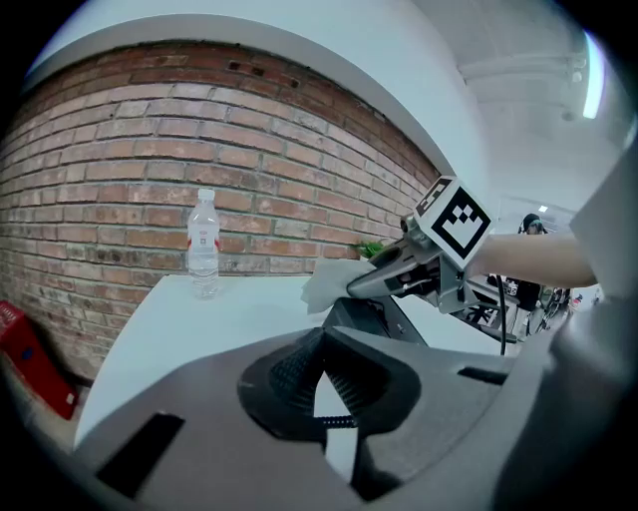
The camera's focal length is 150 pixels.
- Compared with point (270, 321), is point (227, 288) closer to the camera?
= No.
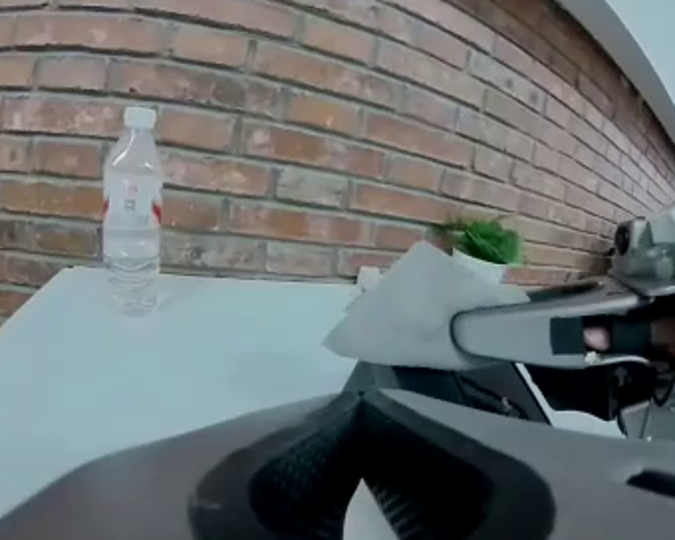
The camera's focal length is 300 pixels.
- Compared with point (205, 4), is point (394, 183) closer to the camera?
= No.
